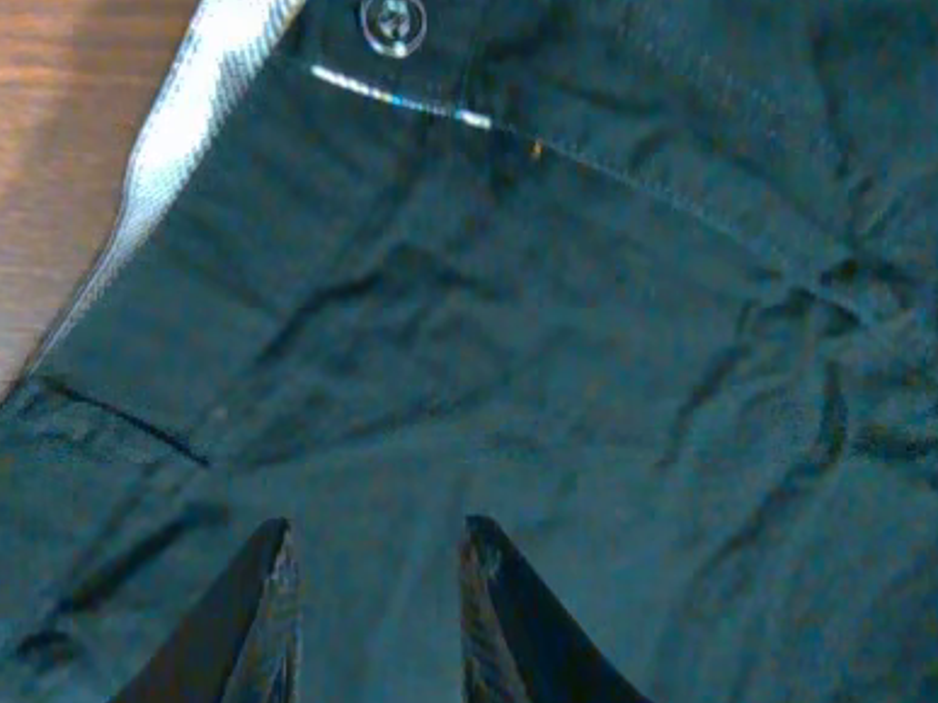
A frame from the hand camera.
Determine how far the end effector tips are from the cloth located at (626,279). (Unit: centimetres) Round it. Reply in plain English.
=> The Euclidean distance from the gripper fingertips to the cloth located at (626,279) is 14 centimetres.
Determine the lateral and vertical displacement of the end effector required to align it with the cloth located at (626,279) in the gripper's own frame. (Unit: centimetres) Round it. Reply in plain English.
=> The alignment correction needed for the cloth located at (626,279) in the gripper frame is 7 centimetres to the right and 2 centimetres down.
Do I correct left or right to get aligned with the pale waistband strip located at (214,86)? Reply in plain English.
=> To grasp the pale waistband strip located at (214,86), the jaws have to slide left.
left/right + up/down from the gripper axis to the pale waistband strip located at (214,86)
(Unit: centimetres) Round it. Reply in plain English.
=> In the end effector's frame, pointing the fingers straight at the pale waistband strip located at (214,86) calls for a shift of 4 centimetres to the left and 3 centimetres up.
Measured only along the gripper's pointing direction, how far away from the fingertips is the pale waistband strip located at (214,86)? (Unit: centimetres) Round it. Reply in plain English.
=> The forward distance from the fingertips along the tool axis to the pale waistband strip located at (214,86) is 11 centimetres.
